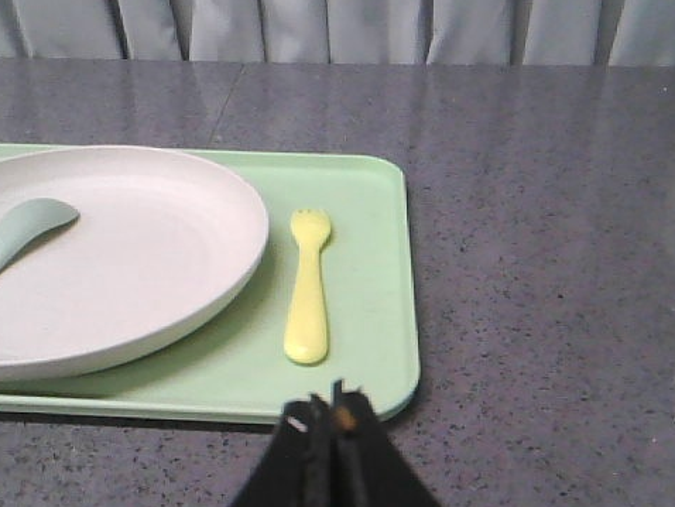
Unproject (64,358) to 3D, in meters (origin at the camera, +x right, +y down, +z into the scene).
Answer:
(-0.115, 0.044, 0.290)

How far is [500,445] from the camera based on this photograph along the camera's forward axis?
0.984 feet

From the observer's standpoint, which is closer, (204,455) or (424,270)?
(204,455)

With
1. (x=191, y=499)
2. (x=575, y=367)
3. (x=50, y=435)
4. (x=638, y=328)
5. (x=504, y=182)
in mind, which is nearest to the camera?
(x=191, y=499)

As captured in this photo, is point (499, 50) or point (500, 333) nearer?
point (500, 333)

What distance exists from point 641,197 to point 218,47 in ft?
1.500

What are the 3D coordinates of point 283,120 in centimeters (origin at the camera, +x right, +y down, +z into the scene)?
(-4.7, -11.5, 60.1)

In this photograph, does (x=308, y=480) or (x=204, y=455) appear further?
(x=204, y=455)

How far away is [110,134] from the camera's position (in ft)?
1.873

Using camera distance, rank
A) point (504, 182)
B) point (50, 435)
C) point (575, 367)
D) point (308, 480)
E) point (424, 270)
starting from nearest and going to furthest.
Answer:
1. point (308, 480)
2. point (50, 435)
3. point (575, 367)
4. point (424, 270)
5. point (504, 182)

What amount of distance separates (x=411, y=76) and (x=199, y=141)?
24.9cm

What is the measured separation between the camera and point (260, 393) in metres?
0.320

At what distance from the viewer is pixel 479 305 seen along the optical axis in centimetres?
38.3

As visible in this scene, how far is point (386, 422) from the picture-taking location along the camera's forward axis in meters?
0.309

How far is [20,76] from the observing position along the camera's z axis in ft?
2.238

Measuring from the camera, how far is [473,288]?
1.303 ft

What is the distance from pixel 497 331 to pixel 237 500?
0.300 m

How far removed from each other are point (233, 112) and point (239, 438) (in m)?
0.380

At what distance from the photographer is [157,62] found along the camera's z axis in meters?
0.727

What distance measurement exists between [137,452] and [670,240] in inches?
13.50

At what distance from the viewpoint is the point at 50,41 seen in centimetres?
74.1

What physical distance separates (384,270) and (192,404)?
145 millimetres

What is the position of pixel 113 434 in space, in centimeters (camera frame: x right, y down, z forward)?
(-9.7, 7.8, 29.9)
